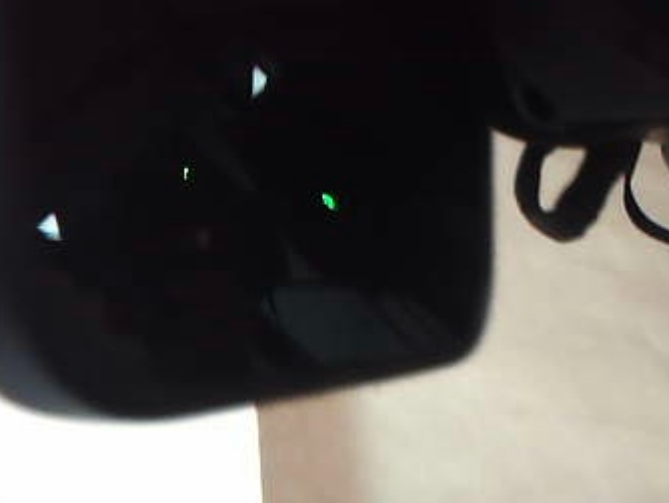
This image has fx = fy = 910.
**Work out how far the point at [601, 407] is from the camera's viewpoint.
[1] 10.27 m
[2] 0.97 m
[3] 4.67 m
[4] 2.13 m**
[4] 2.13 m

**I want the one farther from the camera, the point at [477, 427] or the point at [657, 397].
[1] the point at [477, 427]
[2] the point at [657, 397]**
[2] the point at [657, 397]

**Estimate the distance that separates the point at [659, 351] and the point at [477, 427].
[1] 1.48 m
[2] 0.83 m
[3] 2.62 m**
[2] 0.83 m

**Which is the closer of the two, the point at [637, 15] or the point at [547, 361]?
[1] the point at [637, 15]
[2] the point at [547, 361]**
[1] the point at [637, 15]

